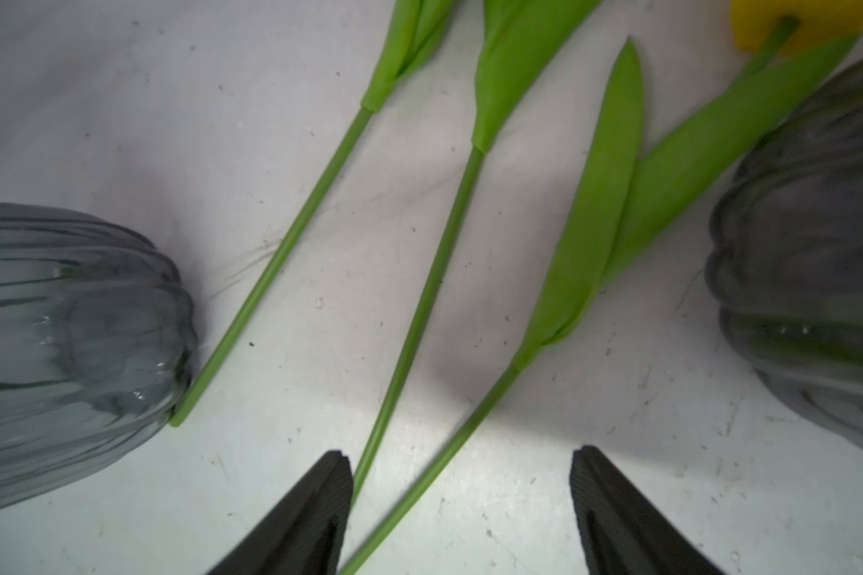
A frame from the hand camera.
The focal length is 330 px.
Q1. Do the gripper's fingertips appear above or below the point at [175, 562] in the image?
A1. above

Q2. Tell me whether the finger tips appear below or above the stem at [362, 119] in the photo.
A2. below

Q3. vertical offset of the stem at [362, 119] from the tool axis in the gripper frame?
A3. up 8.4cm

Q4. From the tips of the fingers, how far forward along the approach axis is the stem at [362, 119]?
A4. 8.1cm

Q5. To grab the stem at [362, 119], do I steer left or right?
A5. left

